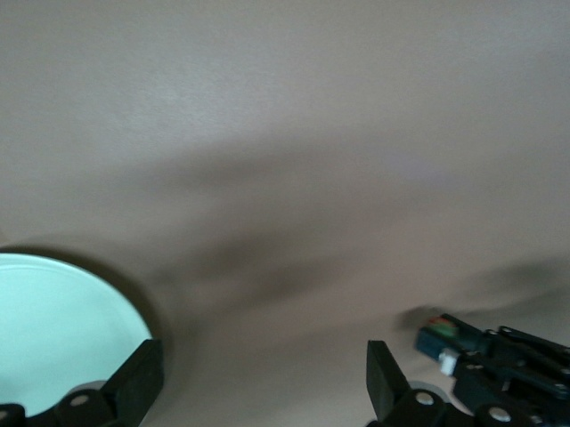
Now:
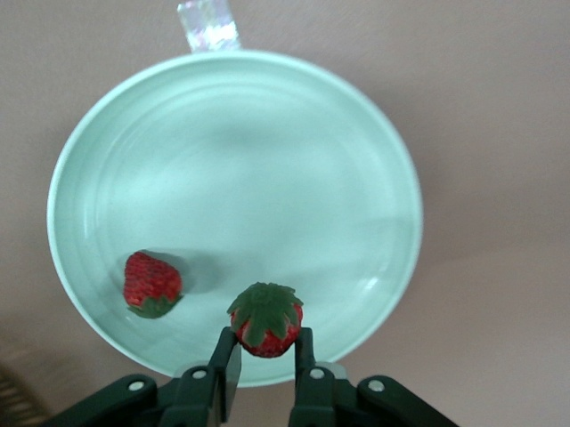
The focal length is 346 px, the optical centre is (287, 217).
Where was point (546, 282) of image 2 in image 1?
[301, 366]
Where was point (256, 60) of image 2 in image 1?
[7, 259]
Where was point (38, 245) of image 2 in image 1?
out of view
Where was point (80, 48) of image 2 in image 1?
out of view
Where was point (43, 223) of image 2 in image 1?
out of view
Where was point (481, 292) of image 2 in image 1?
[248, 379]
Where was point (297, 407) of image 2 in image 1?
on the gripper
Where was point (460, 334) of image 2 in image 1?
[243, 413]
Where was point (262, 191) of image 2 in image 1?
[45, 330]
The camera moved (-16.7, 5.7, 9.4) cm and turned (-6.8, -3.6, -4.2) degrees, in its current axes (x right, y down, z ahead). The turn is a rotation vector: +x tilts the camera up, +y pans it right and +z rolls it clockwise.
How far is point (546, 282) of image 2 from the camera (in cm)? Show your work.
Same point in image 1: (301, 366)
Lens distortion: small
Without the rotation = (301, 366) rotated by (6.8, 3.6, 4.2) degrees = (313, 321)
Disparity in x = 313 - 546 = -233 px
Pixels from centre = 313 - 287 = 26 px
Depth = (focal length * move right - pixels from centre * move ahead) / disparity = (346 * (-16.7) - 26 * 9.4) / (-233) = (-5778.2 - 244.4) / (-233) = -6022.6 / (-233) = 25.8 cm
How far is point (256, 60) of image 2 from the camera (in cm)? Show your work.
Same point in image 1: (7, 259)
Lens distortion: small
Without the rotation = (7, 259) rotated by (6.8, 3.6, 4.2) degrees = (42, 198)
Disparity in x = 42 - 256 = -214 px
Pixels from centre = 42 - 287 = -245 px
Depth = (focal length * move right - pixels from centre * move ahead) / disparity = (346 * (-16.7) - (-245) * 9.4) / (-214) = (-5778.2 - (-2303)) / (-214) = -3475.2 / (-214) = 16.2 cm
